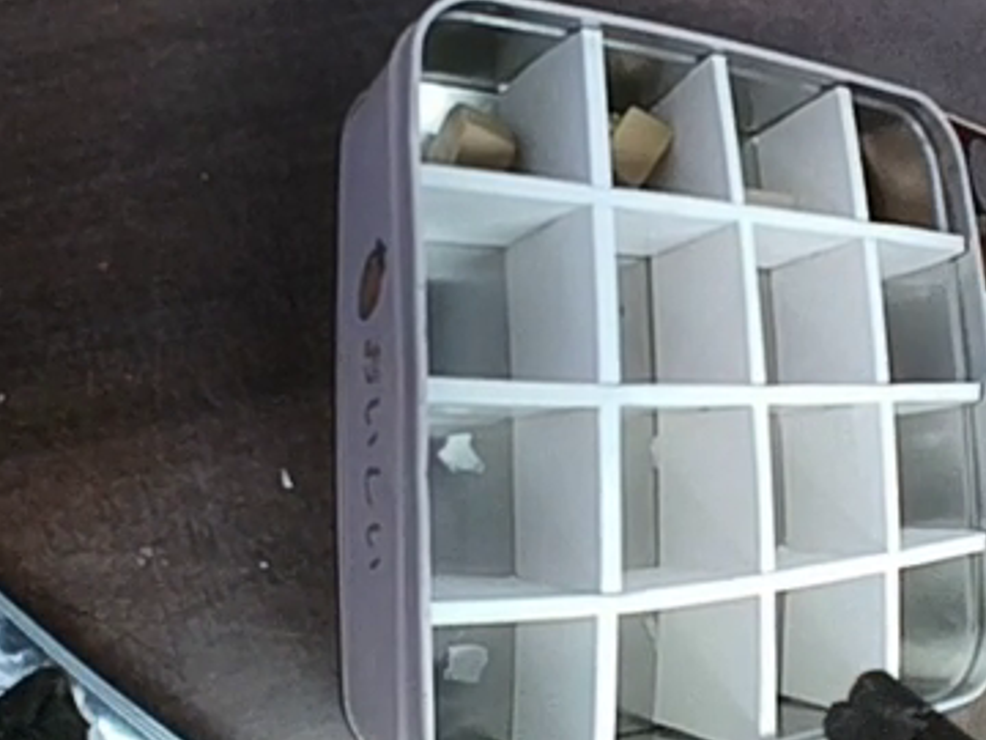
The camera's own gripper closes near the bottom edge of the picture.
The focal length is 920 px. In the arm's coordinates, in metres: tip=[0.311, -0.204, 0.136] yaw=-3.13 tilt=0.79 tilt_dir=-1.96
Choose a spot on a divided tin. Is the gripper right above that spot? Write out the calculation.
Divided tin: pixel (373, 393)
Spot straight below the gripper: (266, 621)
Gap right in the picture: about 0.016 m
Gap up in the picture: about 0.053 m
Picture right, in the arm's axes = (cos(yaw), sin(yaw)) = (cos(-3.13), sin(-3.13)) = (-1.000, -0.012)
Picture up, in the arm's axes = (-sin(yaw), cos(yaw)) = (0.012, -1.000)
Move = gap right * picture right + gap up * picture up = 0.016 * (-1.000, -0.012) + 0.053 * (0.012, -1.000) = (-0.015, -0.053) m
New position = tip + move = (0.311, -0.204) + (-0.015, -0.053) = (0.296, -0.257) m
Length of the move = sqrt((-0.015)^2 + (-0.053)^2) = 0.055 m
Lined up (within 0.02 m)? 0.055 >= 0.02, so no
